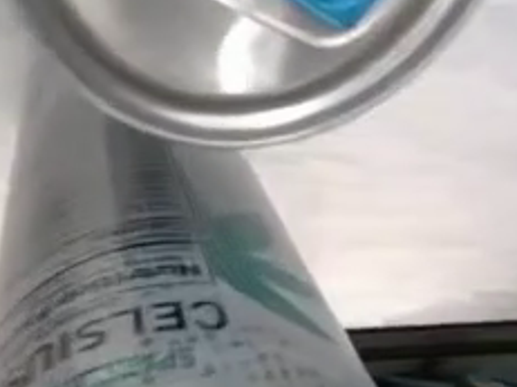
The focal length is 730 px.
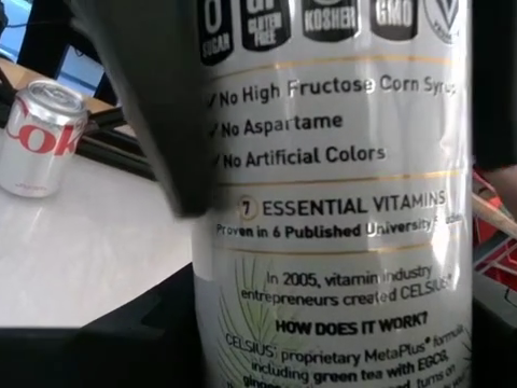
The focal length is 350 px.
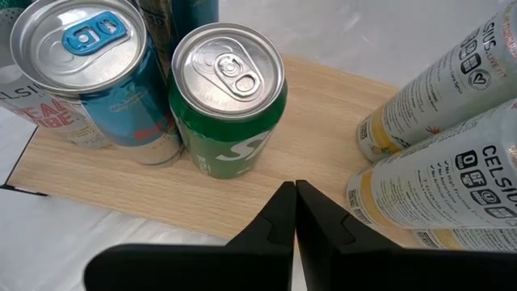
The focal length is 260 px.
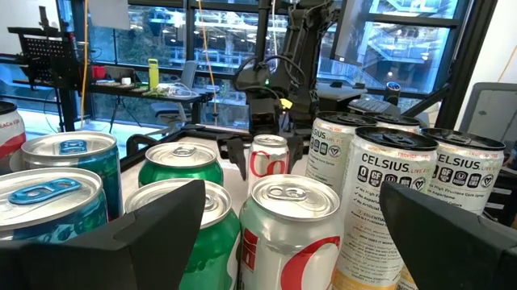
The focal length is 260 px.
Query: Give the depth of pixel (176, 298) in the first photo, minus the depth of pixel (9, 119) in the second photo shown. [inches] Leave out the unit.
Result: -10.6
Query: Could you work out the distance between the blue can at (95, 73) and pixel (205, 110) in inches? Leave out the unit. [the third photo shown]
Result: 1.8
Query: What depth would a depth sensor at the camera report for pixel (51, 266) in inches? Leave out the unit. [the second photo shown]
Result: 14.1
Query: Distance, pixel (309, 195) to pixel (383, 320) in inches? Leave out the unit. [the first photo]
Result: 2.4
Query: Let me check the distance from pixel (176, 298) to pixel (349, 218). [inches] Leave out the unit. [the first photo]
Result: 6.8
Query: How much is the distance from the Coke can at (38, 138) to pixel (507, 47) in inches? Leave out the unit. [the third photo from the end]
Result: 15.5
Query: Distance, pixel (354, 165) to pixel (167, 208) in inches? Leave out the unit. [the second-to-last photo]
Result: 6.9
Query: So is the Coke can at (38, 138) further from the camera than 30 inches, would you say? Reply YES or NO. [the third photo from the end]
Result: NO
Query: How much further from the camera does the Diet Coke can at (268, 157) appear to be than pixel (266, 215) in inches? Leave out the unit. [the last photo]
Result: 9.3
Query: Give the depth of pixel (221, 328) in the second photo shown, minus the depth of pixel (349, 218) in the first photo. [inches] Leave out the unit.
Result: -7.4
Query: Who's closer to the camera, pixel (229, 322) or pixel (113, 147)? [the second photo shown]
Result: pixel (229, 322)
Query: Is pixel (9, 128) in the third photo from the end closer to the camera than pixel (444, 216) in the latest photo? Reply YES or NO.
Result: NO
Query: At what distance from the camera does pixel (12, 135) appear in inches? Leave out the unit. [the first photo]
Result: 8.3
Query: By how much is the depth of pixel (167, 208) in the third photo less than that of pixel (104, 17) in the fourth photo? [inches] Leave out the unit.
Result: 103.0
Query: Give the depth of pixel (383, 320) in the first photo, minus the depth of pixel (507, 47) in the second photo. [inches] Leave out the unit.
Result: 8.2
